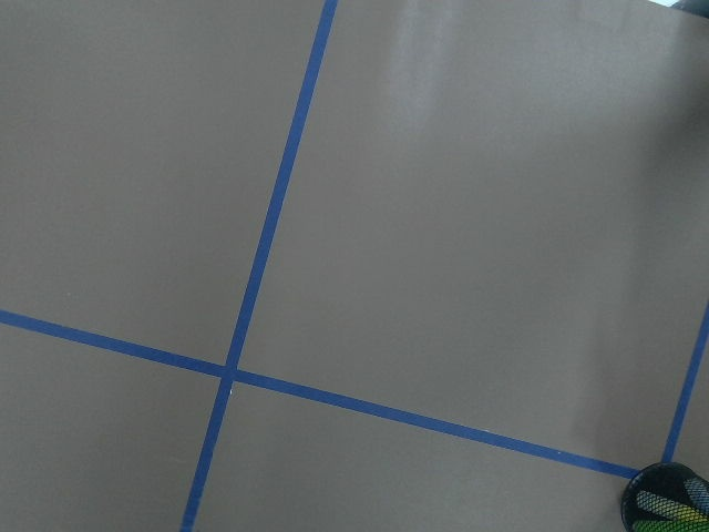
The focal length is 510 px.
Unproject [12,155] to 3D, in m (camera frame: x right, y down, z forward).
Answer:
(-0.267, -0.088, 0.401)

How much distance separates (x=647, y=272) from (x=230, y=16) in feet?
1.353

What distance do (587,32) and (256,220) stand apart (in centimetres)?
31.9

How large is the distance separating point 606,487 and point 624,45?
388 mm

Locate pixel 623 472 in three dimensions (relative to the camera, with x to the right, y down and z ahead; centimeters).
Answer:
(24.3, 18.5, 46.4)

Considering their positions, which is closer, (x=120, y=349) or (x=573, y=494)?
(x=120, y=349)

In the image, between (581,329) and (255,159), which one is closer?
(255,159)

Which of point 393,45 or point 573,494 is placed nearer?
point 393,45

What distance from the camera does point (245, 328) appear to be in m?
0.426

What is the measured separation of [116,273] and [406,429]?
273mm

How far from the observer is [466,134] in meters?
0.430

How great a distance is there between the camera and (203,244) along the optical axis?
0.418 m

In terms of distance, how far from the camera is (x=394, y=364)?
0.439 m

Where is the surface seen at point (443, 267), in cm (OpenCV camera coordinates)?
(7.6, 0.0, 43.6)

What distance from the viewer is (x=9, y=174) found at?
40.1 centimetres

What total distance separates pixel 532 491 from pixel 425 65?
380 mm

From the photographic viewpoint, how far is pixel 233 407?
1.410 ft

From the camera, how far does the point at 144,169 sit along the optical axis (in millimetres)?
410

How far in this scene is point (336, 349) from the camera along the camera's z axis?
434mm

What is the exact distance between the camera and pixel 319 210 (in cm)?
42.4

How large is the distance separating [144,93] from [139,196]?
81 mm
